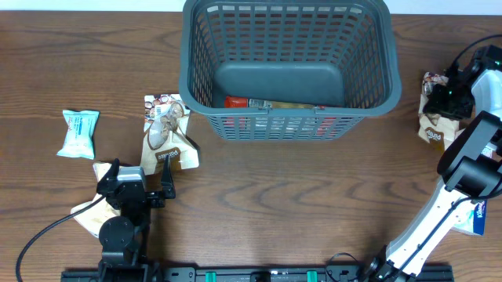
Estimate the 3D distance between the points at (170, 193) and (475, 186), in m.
0.55
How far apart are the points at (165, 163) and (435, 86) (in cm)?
67.6
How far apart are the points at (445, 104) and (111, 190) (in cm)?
78.3
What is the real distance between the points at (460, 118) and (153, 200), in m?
0.76
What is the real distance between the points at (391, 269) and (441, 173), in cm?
21.3
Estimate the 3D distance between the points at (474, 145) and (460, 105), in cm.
31.2
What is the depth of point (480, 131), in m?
0.56
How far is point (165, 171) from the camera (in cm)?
72.1
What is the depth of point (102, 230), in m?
0.59
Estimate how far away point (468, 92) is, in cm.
77.7
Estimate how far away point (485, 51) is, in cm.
79.3
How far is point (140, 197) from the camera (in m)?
0.68
